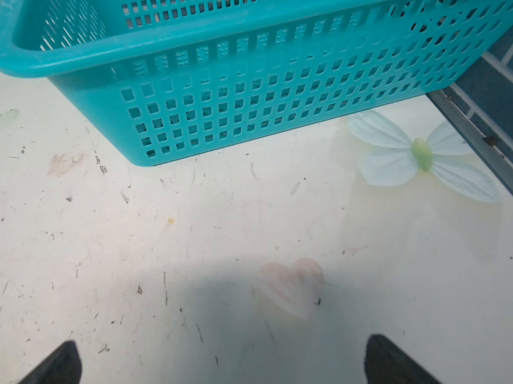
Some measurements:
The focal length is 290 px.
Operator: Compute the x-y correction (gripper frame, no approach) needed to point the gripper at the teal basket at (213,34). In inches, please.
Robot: Left: 0.1 in; up: 3.4 in.
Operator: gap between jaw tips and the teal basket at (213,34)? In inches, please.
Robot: Approximately 4.6 in.
